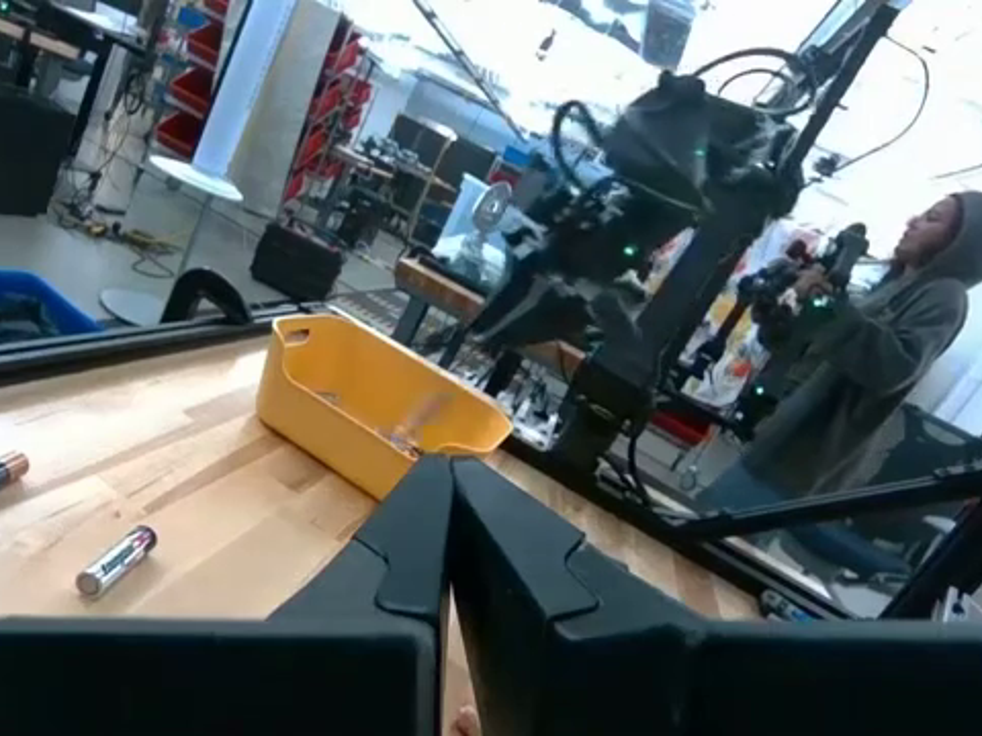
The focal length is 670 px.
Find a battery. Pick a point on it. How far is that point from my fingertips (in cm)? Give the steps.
Where the fingertips would meet: at (456, 488), depth ≈ 11.0 cm
Battery: at (97, 579), depth ≈ 30.5 cm
Forward = object depth − fingertip depth = 30.5 − 11.0 = 19.5 cm
Right of the fingertips ≈ -14.8 cm
Down from the fingertips ≈ 7.7 cm
Distance = √(forward² + right² + down²) = √(19.5² + (-14.8)² + 7.7²) = 25.7 cm
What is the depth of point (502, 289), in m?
0.555
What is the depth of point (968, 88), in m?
3.668
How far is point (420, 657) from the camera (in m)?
0.035
